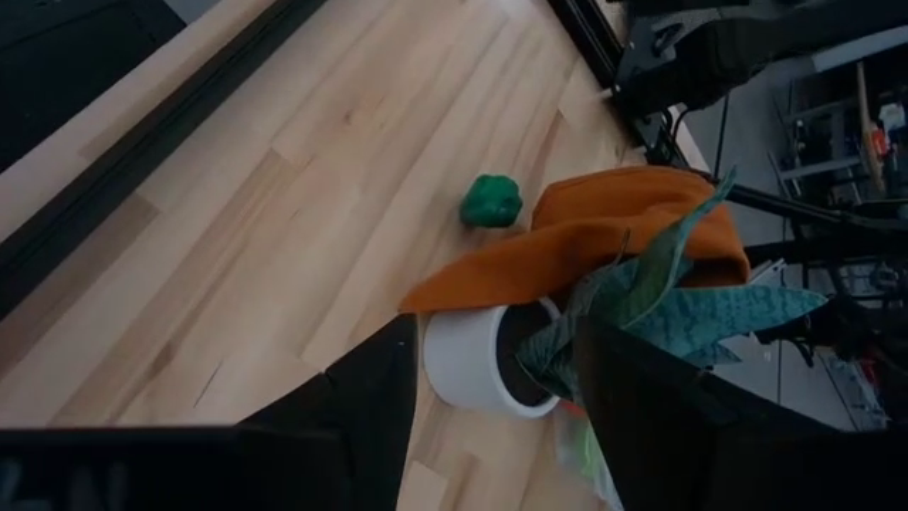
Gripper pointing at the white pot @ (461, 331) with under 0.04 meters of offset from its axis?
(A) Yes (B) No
B

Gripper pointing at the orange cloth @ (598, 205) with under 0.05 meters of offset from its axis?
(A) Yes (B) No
B

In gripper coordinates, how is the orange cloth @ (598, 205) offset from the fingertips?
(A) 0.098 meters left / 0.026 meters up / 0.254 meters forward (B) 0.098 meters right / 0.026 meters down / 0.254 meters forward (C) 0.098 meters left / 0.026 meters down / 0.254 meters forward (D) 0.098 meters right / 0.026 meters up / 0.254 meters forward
B

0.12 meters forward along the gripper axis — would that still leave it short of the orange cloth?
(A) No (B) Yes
B

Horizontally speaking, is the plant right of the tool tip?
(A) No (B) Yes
B

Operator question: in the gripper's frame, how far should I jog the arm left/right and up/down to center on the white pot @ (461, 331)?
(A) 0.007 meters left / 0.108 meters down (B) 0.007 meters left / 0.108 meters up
A

